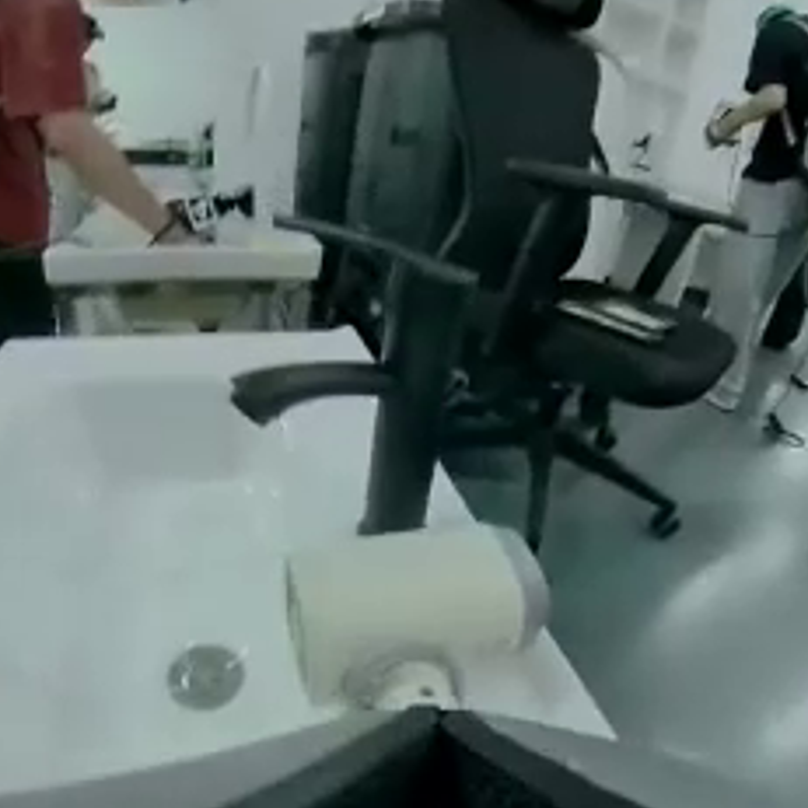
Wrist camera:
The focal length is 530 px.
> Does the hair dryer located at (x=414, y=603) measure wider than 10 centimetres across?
Nope
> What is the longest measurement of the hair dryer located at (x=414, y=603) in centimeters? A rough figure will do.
12 centimetres
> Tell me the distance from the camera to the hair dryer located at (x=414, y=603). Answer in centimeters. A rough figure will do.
22 centimetres
